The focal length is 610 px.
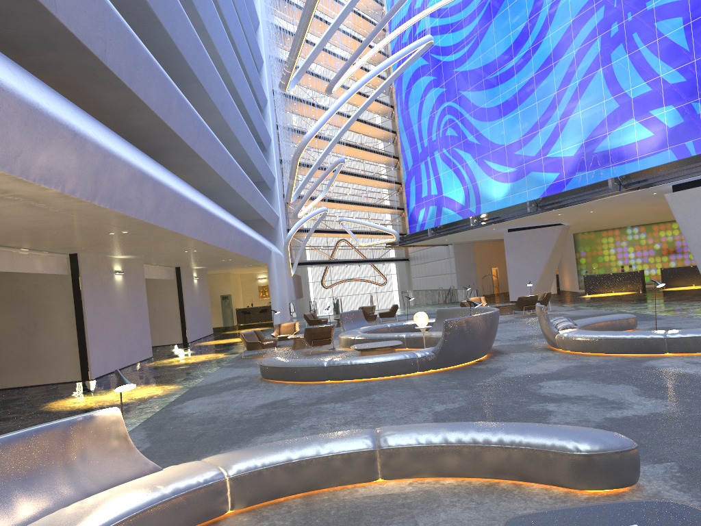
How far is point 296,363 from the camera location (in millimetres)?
12060

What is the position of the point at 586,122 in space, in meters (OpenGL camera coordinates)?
(9.73, 6.63, -25.04)

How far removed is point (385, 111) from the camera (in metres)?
62.1

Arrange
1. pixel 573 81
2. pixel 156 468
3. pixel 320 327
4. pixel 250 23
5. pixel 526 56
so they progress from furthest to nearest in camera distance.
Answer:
pixel 250 23, pixel 526 56, pixel 573 81, pixel 320 327, pixel 156 468

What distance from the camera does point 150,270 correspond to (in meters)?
23.7

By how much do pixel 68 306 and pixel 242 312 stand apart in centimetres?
2256

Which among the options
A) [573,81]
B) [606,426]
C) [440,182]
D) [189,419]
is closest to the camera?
[606,426]

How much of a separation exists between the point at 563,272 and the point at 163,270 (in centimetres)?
2797

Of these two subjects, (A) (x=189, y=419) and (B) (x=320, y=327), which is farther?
(B) (x=320, y=327)

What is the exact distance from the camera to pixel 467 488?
17.0ft

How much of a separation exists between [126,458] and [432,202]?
3501 centimetres

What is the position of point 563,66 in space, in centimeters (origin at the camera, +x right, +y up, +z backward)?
(912, 934, -2604)

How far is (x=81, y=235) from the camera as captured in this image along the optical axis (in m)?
12.9

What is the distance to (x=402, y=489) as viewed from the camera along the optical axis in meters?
5.32

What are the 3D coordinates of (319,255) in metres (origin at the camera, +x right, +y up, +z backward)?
(-2.48, 2.22, -48.23)

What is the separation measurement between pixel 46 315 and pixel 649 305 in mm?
20279

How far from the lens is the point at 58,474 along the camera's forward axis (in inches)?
184

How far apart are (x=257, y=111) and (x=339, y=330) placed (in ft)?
46.7

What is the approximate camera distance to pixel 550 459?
16.0ft

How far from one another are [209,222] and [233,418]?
28.6 feet

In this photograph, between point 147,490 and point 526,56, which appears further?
point 526,56

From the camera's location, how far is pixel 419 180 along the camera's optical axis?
40230 mm
